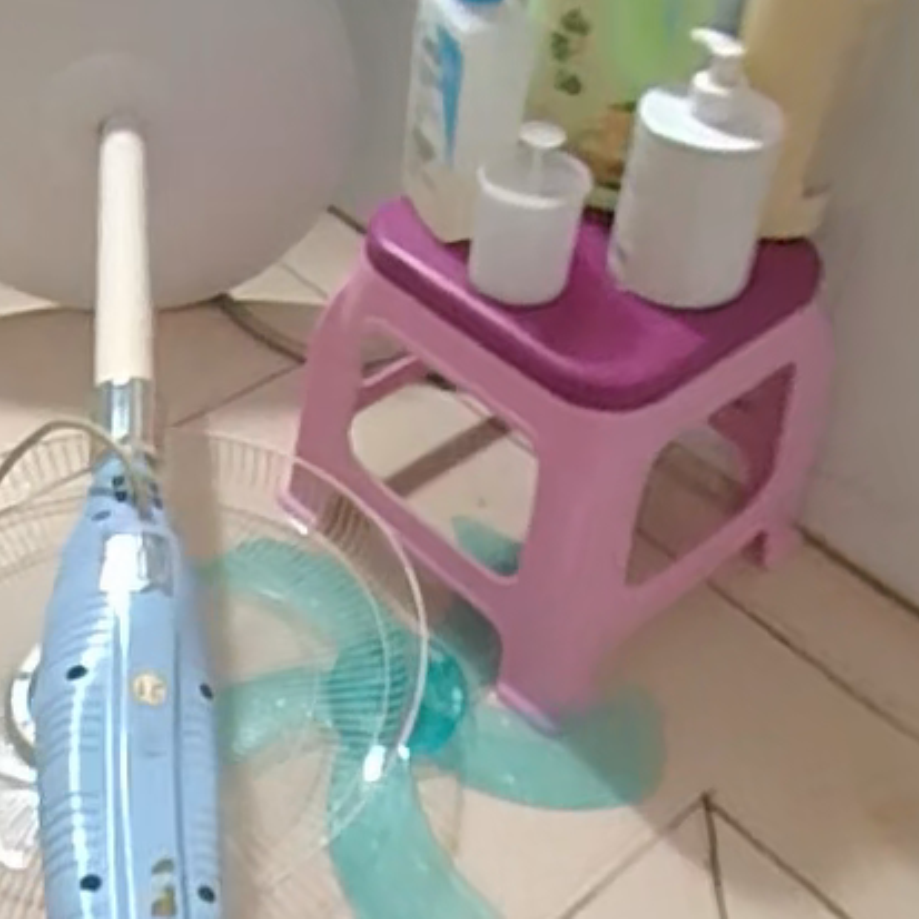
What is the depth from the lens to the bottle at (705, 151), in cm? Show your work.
Opposite edges: (730, 35), (665, 305)
Actual size across the line of sight ~ 16.2 cm
Size in the image = sqrt((730 - 665)**2 + (305 - 35)**2) = 278 px
Focal length ~ 1310 px
Distance from the camera = focal length * actual size / size in the image = 1310 * 16.2 / 278 = 76.3 cm
